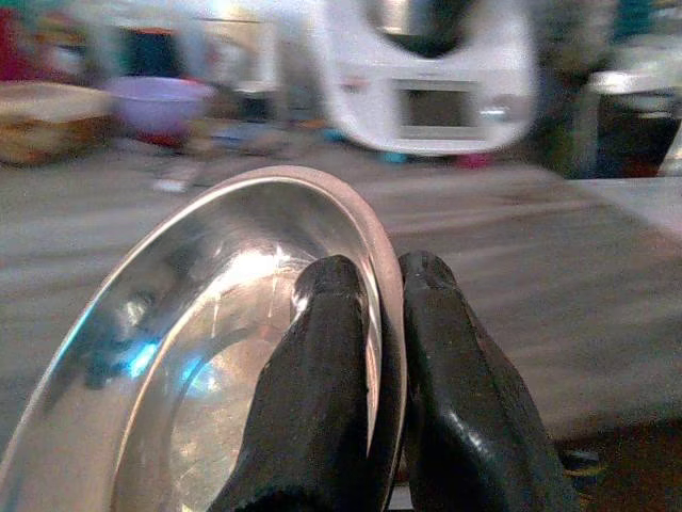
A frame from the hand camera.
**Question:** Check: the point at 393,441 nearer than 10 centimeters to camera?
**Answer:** yes

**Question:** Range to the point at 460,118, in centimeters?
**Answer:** about 53.8 centimeters

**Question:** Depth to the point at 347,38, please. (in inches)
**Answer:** about 21.5 inches

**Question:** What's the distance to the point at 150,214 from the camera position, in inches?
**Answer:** about 15.4 inches

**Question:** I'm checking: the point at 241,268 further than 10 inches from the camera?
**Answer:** no

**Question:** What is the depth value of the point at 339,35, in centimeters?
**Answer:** about 54.6 centimeters

